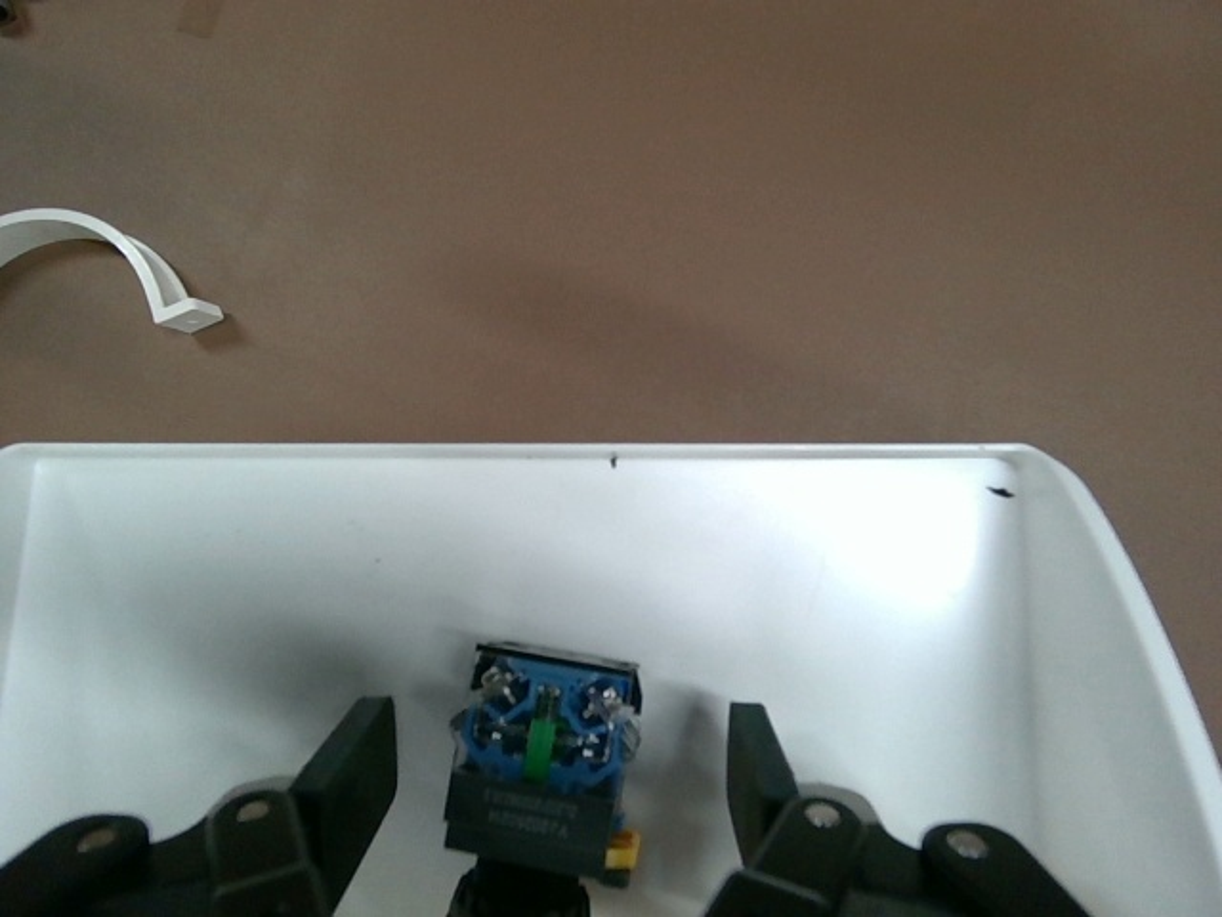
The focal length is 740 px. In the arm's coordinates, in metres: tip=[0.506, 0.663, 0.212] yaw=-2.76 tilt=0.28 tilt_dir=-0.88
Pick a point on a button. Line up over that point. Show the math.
Button: at (558, 765)
Where the gripper would land: (567, 730)
Gap right in the picture ≈ 0.000 m
Gap up in the picture ≈ -0.004 m
Picture right, in the arm's axes = (cos(yaw), sin(yaw)) = (cos(-2.76), sin(-2.76)) = (-0.928, -0.372)
Picture up, in the arm's axes = (-sin(yaw), cos(yaw)) = (0.372, -0.928)
Move = gap right × picture right + gap up × picture up = 0.000 × (-0.928, -0.372) + (-0.004) × (0.372, -0.928) = (-0.001, 0.004) m
Target = tip + move = (0.506, 0.663) + (-0.001, 0.004) = (0.505, 0.667) m
Length of the move = √((-0.001)² + 0.004²) = 0.004 m
Lined up before moving (within 0.02 m)? 0.004 < 0.02, so yes
